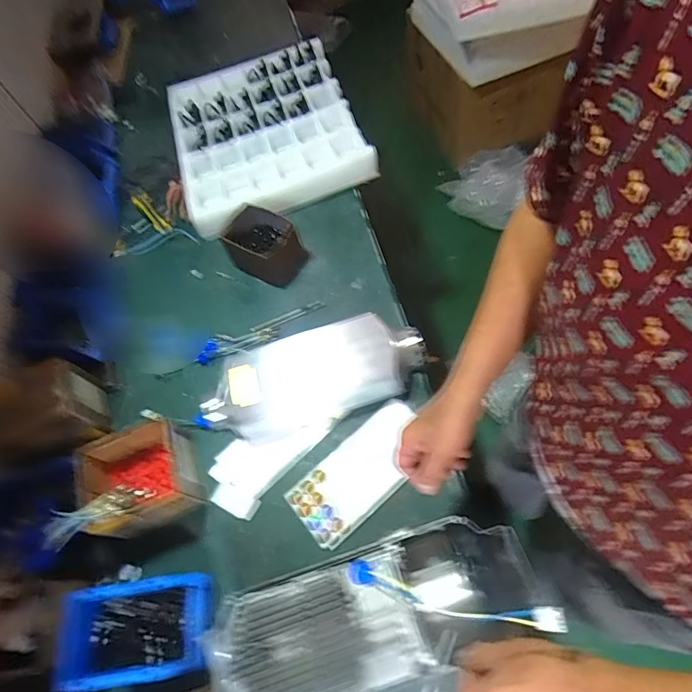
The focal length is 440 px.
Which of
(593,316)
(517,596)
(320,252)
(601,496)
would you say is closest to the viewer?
(593,316)

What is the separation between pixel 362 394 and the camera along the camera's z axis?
0.735m

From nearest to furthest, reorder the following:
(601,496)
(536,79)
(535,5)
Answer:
(601,496), (535,5), (536,79)

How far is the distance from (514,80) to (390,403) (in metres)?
1.485

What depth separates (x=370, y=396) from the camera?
2.471 ft

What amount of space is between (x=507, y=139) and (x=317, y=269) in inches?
55.22

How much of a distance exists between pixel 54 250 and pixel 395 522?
3.312 ft

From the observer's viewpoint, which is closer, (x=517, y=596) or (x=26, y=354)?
(x=517, y=596)

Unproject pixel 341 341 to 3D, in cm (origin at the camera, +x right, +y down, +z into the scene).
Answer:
(-0.8, -0.7, 76.0)

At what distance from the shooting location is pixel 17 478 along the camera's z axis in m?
0.719

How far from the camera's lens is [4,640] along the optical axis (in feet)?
2.002

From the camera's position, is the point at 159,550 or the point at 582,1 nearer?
the point at 159,550

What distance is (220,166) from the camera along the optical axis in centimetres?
102.4

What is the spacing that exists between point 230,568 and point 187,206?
0.760 m

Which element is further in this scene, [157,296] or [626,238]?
[157,296]

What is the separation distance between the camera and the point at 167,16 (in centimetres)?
152.2

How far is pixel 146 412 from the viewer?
79.8 cm

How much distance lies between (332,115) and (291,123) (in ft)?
0.340

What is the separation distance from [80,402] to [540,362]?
72.3 cm

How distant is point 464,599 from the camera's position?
19.16 inches

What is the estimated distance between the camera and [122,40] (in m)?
1.275

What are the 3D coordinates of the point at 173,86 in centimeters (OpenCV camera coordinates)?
(-43.7, -65.7, 110.6)

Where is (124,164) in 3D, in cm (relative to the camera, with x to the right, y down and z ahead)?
(-54.8, -44.9, 108.4)
